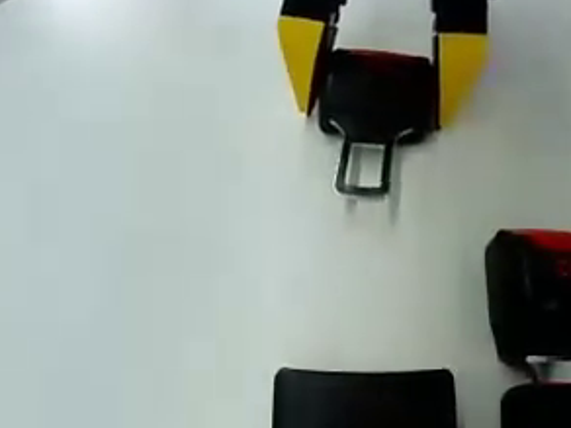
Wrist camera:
From point <24, 292>, how far is point <499, 245>? Measure in inches. Round it.
They're about 8 inches apart.
Checking: how far is point <40, 77> from my camera right now? Measure in inches. Round it.
I'd say 11 inches.
For the log: distance between point <40, 77> and point <507, 149>? Measure in inches. Round it.
Around 13 inches.
Given point <24, 292> and point <137, 38>, return the one closer to the camera.
Should be point <24, 292>.
Compute the depth of point <499, 245> in camera coordinates. Measure in inches. Round it.
Around 5 inches.
